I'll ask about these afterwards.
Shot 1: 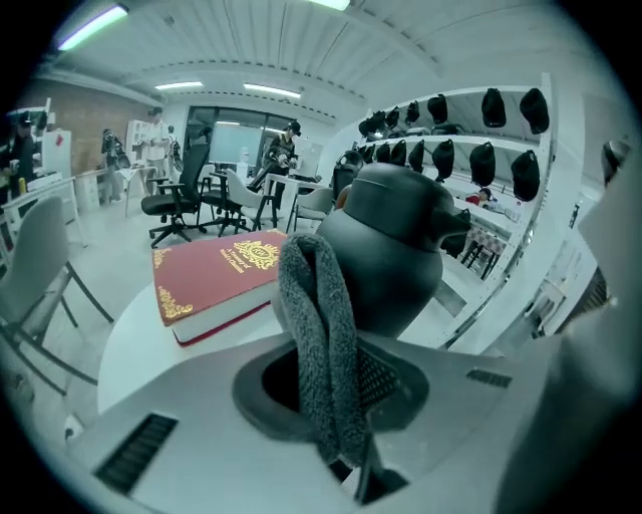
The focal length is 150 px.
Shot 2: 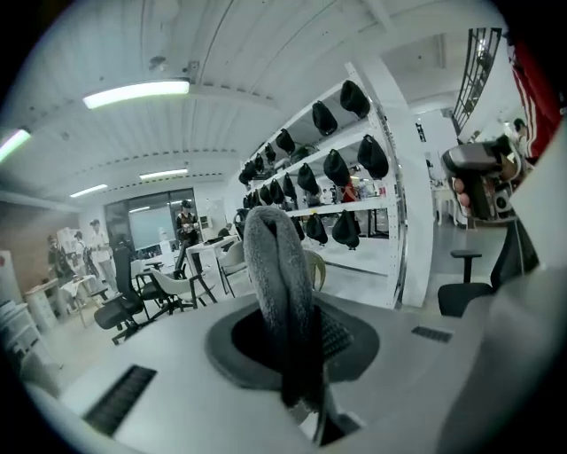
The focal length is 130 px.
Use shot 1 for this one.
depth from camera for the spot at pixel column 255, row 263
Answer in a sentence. Relative to the camera, the spot at pixel column 255, row 263 sits at a depth of 236 millimetres.
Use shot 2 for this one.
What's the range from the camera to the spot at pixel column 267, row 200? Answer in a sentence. The camera sees the spot at pixel column 267, row 200 at a depth of 1597 millimetres.
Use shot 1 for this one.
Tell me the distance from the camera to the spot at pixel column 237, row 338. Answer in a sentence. The image puts the spot at pixel column 237, row 338 at a depth of 168 millimetres.
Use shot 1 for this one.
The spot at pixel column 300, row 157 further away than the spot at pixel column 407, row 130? yes
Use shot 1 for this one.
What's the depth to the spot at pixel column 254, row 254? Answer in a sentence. Seen from the camera, the spot at pixel column 254, row 254 lies at a depth of 260 millimetres.
